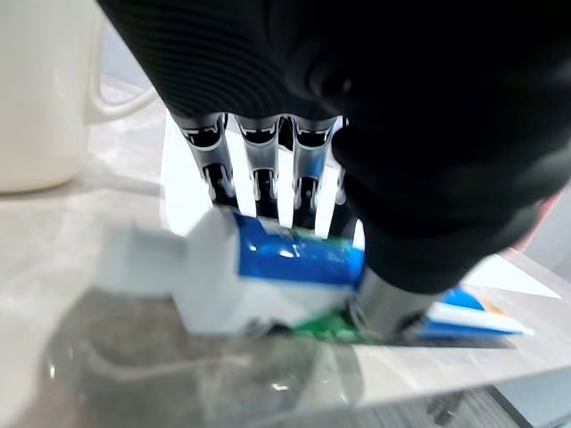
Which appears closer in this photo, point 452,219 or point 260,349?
point 452,219

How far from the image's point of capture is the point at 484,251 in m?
0.070

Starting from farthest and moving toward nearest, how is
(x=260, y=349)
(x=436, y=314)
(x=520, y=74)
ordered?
(x=436, y=314)
(x=260, y=349)
(x=520, y=74)

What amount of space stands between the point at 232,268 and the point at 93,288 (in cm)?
5.0

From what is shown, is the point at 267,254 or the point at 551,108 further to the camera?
the point at 267,254

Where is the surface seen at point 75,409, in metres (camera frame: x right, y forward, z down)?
(-0.057, 0.074, 0.047)

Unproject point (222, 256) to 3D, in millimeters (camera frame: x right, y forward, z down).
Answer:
(-28, 114, 10)

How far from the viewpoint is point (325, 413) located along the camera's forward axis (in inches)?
3.88

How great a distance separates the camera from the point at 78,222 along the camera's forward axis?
126mm

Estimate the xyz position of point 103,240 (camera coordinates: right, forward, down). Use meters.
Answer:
(-0.082, 0.124, 0.003)

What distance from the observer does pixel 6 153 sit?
0.122m

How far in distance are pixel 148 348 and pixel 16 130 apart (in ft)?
0.380

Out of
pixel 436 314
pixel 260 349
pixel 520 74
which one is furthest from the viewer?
pixel 436 314

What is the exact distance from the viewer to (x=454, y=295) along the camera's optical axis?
16.0cm

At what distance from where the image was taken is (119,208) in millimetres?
147

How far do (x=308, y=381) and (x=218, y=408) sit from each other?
34 mm

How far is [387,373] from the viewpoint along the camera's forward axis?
4.90 inches

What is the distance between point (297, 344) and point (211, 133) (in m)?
0.094

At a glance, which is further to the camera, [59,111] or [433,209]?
[59,111]

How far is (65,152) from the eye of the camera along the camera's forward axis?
14.0cm

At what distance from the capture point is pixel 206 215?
0.404ft

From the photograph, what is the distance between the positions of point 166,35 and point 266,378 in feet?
0.338

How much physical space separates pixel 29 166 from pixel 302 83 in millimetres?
141
